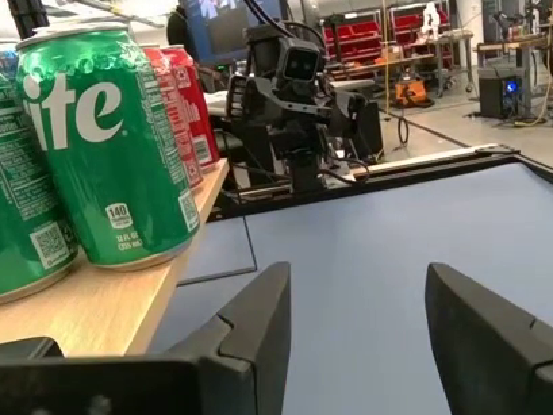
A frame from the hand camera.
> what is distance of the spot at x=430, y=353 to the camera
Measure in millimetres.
378 millimetres
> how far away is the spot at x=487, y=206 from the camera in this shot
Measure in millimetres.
662 millimetres
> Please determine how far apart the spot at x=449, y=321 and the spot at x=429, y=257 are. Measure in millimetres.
489 millimetres
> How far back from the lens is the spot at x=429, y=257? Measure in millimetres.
546 millimetres
